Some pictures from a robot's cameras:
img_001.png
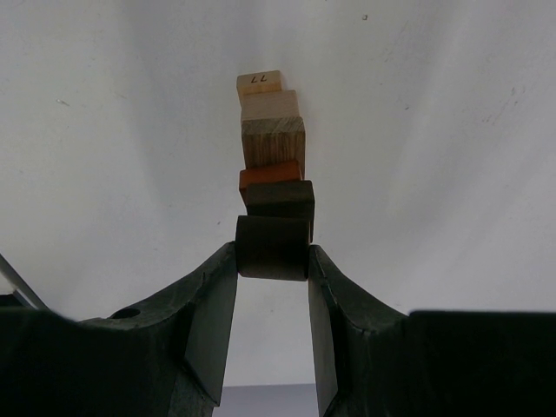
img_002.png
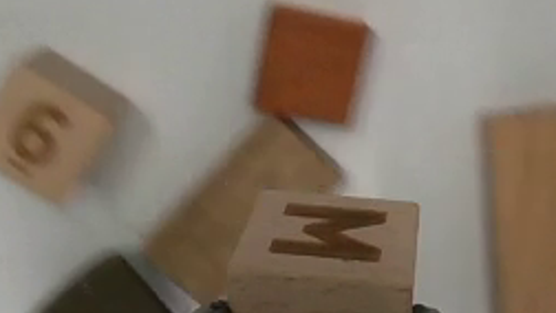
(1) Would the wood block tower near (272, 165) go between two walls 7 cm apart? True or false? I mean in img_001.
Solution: True.
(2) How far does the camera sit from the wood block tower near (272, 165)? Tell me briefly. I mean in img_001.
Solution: Close to 16.5 cm.
